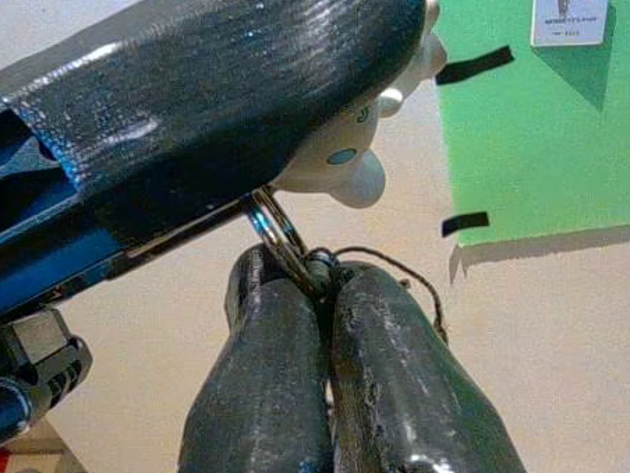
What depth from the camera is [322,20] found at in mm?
71

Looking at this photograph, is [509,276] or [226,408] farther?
[509,276]

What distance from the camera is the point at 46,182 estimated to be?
0.231 feet

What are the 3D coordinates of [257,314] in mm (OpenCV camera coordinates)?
(-8, 11, 78)

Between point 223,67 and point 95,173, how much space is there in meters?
0.020

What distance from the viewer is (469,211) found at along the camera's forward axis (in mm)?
541

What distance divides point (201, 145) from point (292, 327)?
2.6 centimetres

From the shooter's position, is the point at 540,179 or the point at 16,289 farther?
the point at 540,179

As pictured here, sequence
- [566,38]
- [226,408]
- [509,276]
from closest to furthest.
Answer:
[226,408], [566,38], [509,276]

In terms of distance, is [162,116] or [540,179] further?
[540,179]

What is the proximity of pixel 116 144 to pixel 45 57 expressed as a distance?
0.015m

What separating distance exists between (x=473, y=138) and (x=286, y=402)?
47.3cm

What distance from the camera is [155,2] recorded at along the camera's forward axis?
0.072 m

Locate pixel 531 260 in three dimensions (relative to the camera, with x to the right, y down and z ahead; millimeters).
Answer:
(208, 23, 562)

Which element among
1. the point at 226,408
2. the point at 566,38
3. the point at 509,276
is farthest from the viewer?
the point at 509,276

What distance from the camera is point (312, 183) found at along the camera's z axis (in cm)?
10.2

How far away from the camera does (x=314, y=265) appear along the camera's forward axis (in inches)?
3.57

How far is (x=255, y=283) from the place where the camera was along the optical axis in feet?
0.287

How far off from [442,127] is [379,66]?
17.44 inches

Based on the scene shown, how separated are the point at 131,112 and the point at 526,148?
18.96 inches

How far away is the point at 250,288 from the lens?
0.286ft

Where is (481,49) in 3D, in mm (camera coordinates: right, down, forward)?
(132, -149, 459)

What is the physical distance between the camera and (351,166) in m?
0.108
